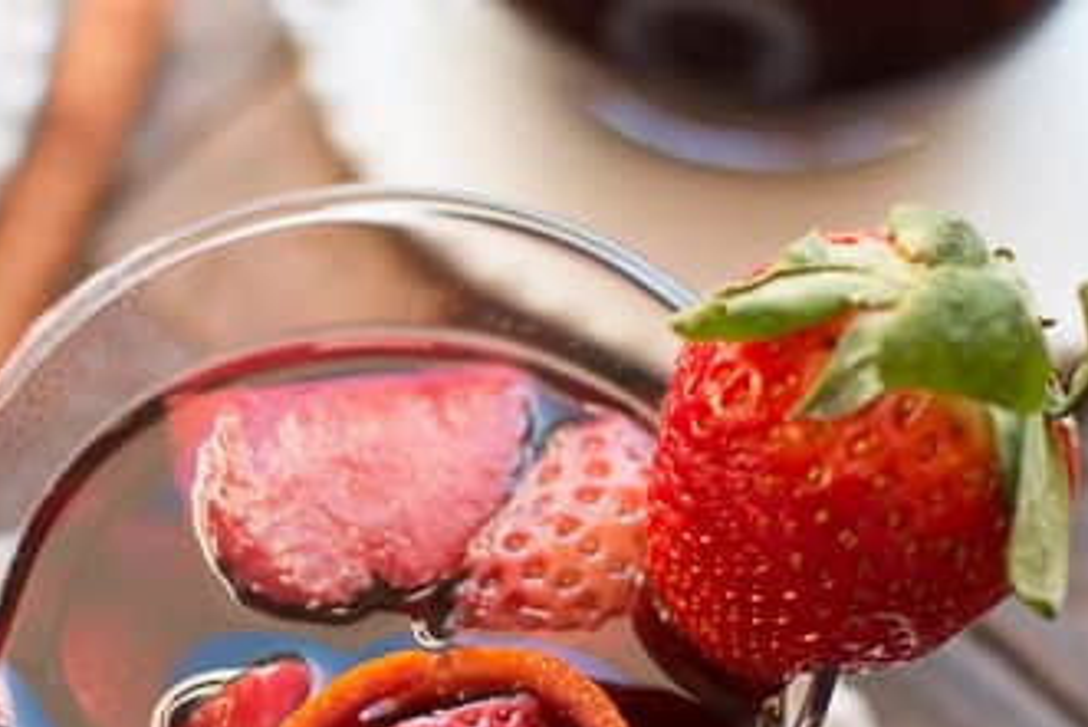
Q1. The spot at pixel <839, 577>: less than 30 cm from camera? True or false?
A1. false

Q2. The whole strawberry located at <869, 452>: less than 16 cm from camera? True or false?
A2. false

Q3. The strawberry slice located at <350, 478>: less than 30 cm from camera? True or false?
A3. false

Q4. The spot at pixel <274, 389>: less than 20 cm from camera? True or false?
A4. false

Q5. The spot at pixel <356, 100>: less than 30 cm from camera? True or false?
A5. false

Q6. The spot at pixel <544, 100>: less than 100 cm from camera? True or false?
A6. true

